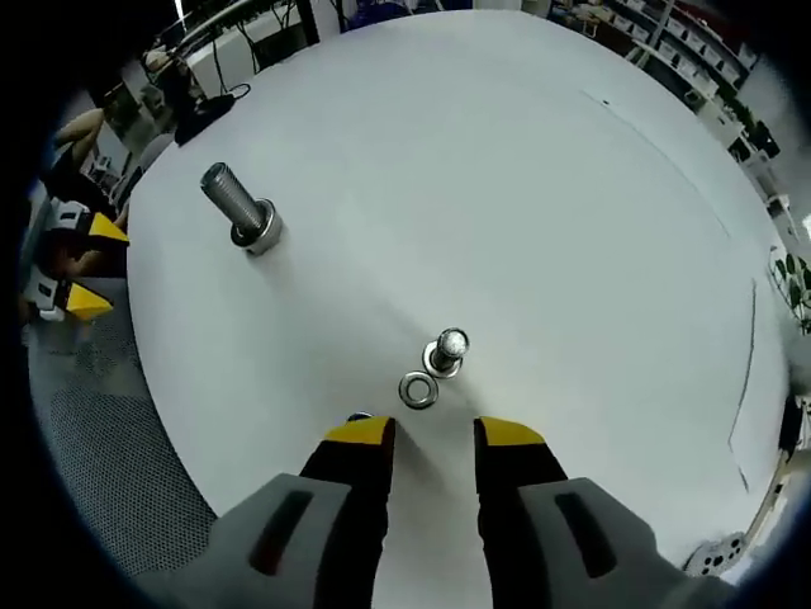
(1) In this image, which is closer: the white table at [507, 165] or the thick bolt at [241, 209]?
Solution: The thick bolt
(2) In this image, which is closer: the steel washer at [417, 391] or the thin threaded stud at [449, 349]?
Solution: The thin threaded stud
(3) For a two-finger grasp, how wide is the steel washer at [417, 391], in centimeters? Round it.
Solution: 2 cm
